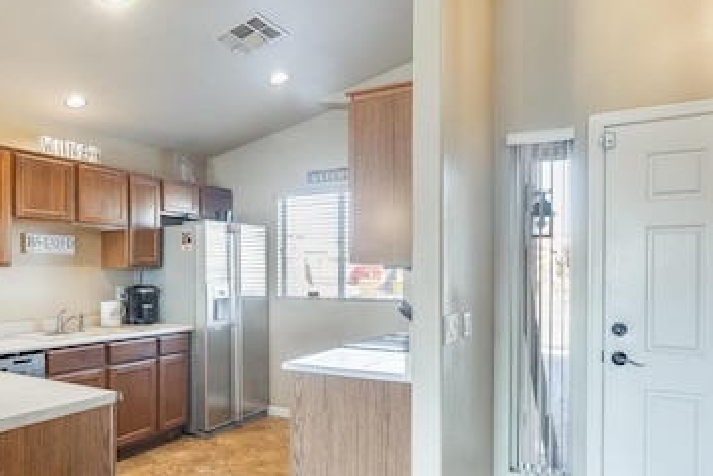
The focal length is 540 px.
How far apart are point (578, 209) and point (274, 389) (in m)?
3.26

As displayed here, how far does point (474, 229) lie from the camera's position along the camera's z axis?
291 cm

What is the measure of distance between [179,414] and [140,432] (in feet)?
1.56

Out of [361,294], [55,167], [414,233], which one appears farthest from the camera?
[361,294]

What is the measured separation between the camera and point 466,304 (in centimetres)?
272

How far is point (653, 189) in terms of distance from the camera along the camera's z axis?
3046 mm

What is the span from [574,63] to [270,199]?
2.96m

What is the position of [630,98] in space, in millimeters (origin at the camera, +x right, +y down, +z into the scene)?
(1318, -682, 3123)

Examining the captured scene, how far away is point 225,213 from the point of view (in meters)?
5.33

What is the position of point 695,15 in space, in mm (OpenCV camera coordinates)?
(1553, -1042, 3063)

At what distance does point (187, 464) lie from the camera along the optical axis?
3.68 meters

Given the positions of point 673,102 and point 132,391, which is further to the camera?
point 132,391

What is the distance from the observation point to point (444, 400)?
234cm

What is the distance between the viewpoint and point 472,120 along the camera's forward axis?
9.52 ft

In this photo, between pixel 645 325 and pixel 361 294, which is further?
pixel 361 294

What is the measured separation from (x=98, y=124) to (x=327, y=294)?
8.30 feet

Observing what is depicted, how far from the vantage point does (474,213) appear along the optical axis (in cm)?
291

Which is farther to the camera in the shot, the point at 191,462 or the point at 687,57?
the point at 191,462

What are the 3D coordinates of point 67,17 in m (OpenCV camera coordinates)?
(-1.60, -1.22, 2.82)

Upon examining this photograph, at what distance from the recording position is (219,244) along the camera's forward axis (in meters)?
4.61

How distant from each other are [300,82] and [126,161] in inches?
68.4

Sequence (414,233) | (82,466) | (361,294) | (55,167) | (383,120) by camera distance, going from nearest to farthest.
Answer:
1. (82,466)
2. (414,233)
3. (383,120)
4. (55,167)
5. (361,294)

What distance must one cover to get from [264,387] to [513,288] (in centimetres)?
284
